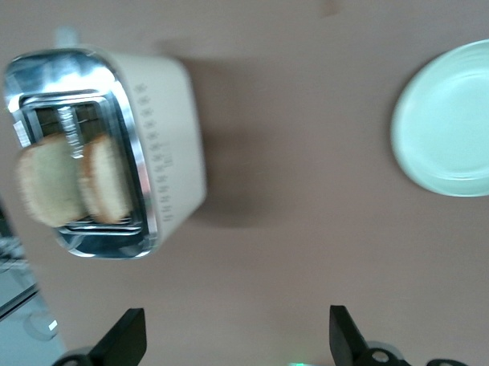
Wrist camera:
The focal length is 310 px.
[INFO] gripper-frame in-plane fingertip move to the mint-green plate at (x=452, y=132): Right 273 mm; up 125 mm
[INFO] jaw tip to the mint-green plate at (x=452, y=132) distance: 403 mm
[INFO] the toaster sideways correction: Left 173 mm
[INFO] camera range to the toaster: 318 mm
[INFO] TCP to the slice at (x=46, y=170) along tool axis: 185 mm
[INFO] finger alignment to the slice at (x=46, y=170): Left 226 mm; up 75 mm
